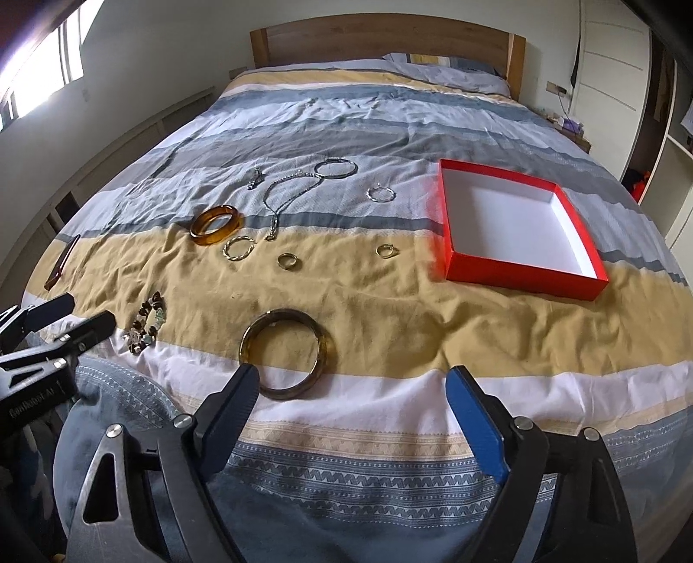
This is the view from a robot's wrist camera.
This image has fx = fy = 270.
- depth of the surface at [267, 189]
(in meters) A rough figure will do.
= 0.37
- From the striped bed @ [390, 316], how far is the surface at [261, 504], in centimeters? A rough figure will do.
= 18
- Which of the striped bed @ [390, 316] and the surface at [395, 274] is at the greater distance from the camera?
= surface at [395, 274]
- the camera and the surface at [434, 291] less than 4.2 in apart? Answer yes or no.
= No
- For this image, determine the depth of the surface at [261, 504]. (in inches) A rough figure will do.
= 5
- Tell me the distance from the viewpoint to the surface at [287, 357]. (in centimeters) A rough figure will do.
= 21
